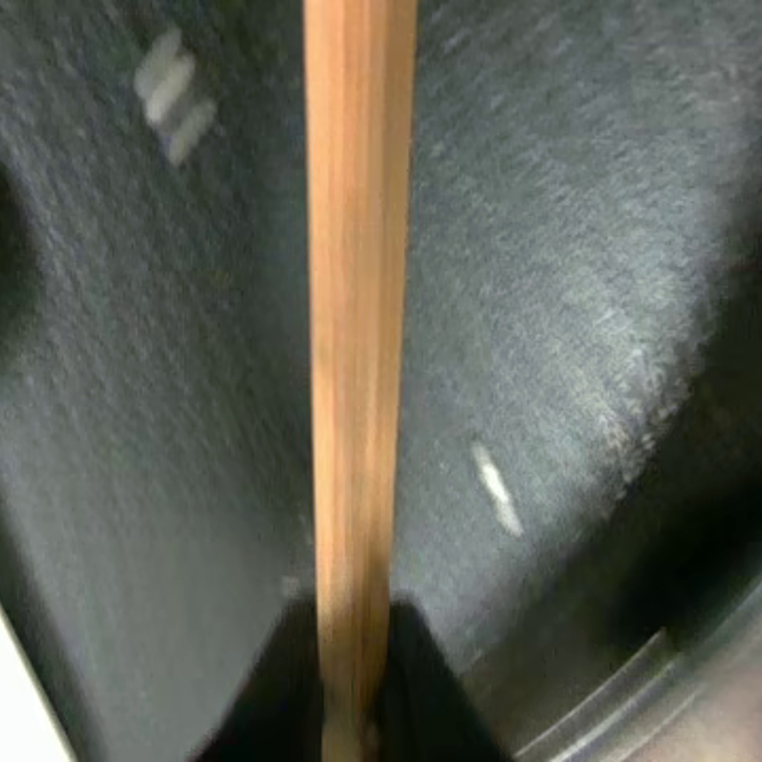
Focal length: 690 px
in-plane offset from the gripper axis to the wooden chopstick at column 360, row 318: Right by 1 millimetre, then up by 48 millimetres.
